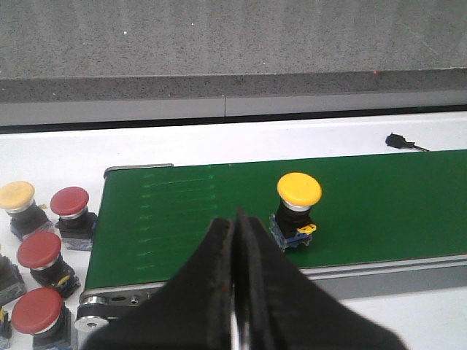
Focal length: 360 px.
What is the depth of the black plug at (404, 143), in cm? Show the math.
Real span ≈ 6.6 cm
Opposite edges: (386, 138), (427, 149)
Span in pixels = √((427 − 386)² + (149 − 138)²) = 42 px
Depth = focal length × real span ÷ span in pixels = 360 × 6.6 ÷ 42 = 56.6 cm
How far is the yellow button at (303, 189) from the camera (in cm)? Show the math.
Real span ≈ 3.7 cm
Opposite edges: (277, 189), (321, 189)
Span in pixels = 321 − 277 = 44 px
Depth = focal length × real span ÷ span in pixels = 360 × 3.7 ÷ 44 = 30.3 cm
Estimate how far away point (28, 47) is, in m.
0.57
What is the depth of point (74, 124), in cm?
58.2
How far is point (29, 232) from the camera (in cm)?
40.8
